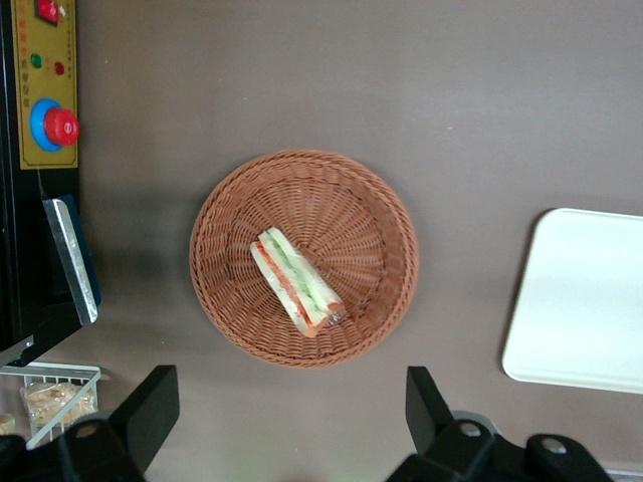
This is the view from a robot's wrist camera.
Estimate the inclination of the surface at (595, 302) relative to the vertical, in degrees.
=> 89 degrees
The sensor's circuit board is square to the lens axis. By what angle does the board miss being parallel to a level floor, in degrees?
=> 14 degrees
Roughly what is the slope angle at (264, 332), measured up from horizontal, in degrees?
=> 50 degrees
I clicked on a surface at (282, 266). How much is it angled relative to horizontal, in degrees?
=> 42 degrees
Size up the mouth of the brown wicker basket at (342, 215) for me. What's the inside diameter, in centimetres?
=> 27.5 centimetres
